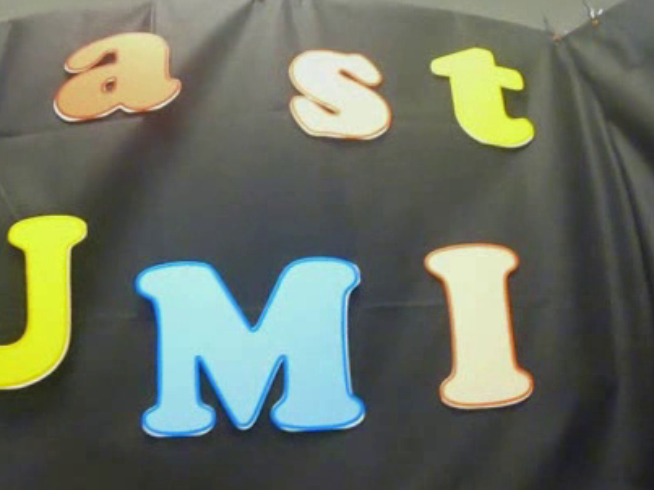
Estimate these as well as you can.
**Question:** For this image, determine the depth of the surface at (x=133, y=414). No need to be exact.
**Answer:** 708 mm

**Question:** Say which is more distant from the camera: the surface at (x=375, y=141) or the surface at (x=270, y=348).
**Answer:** the surface at (x=375, y=141)

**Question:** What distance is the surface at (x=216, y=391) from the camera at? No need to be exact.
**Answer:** 751 mm

